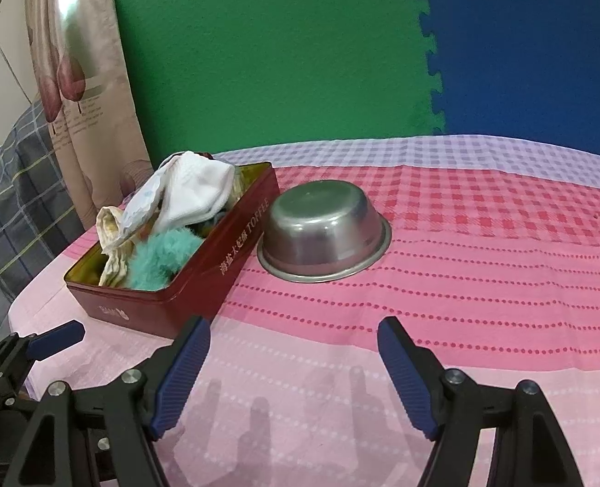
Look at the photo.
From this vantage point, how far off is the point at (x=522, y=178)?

Approx. 292 mm.

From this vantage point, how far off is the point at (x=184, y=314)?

Approx. 188 mm.

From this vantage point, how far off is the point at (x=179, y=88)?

Approx. 625 mm.

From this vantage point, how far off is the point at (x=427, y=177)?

Approx. 340 mm.

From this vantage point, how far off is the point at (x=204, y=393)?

Approx. 156 mm.

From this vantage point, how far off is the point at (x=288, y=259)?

Approx. 241 mm.

